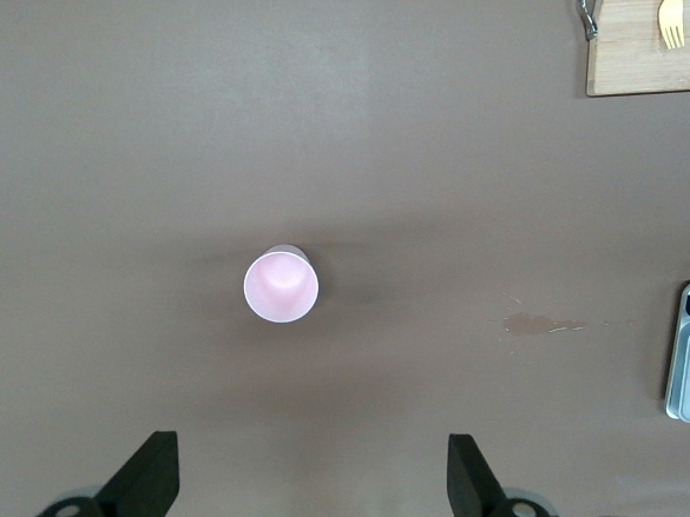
How far away from the viewer does point (321, 398) sit?
60.0 cm from the camera.
How far into the scene is point (208, 78), counting from the camera?
That's 49.1 cm.
Which is nearer in depth, point (624, 289) or point (107, 196)?
Point (107, 196).
How far from the camera would you say point (682, 39) is?
Estimated at 51.0 cm.
how far away is point (11, 189) from the camera in this shot
50.1 cm, roughly.
I'm checking: point (158, 42) further than 63 cm from the camera? (Y/N)
N
Point (107, 196) and point (624, 289): distance?
Close to 65.0 cm.
